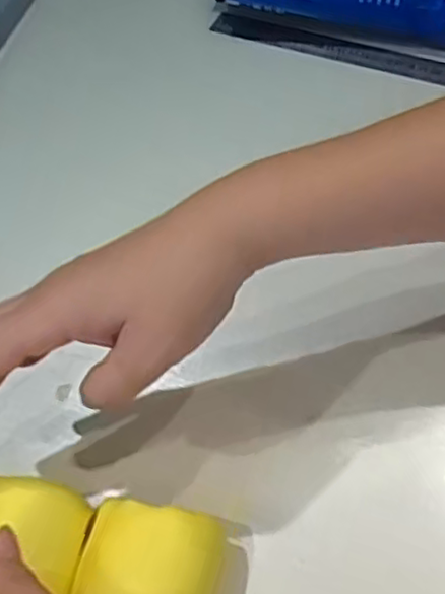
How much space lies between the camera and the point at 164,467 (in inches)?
15.62

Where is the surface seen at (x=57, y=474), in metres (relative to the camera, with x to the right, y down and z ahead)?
(-0.092, 0.098, 0.404)

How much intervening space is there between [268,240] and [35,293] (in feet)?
0.339

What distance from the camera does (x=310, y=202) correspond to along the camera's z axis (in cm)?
28.4

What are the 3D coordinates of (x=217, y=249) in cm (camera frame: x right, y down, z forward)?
(-0.2, -2.0, 28.5)

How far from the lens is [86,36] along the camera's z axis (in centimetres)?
61.0

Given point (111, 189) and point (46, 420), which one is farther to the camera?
point (111, 189)

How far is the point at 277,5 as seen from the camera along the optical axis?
1.740ft

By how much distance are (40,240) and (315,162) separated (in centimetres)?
40.1

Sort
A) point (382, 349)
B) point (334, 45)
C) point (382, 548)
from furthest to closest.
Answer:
point (334, 45) > point (382, 349) > point (382, 548)

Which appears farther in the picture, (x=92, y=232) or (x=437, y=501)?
(x=92, y=232)

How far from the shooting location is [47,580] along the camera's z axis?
328 millimetres

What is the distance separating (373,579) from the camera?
35.0 cm

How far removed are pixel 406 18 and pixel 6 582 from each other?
45.7 centimetres

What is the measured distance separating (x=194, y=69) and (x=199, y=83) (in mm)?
14

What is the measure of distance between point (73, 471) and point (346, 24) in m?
0.389

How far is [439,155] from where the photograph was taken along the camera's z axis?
281 mm

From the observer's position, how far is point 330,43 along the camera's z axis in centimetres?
54.6

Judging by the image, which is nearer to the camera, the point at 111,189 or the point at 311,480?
the point at 311,480

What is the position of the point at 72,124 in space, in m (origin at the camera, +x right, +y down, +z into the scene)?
(-0.139, -0.161, 0.624)

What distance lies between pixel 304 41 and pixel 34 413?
0.364m

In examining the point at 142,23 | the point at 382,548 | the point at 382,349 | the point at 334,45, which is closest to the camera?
the point at 382,548

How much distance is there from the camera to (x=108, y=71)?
2.008 feet
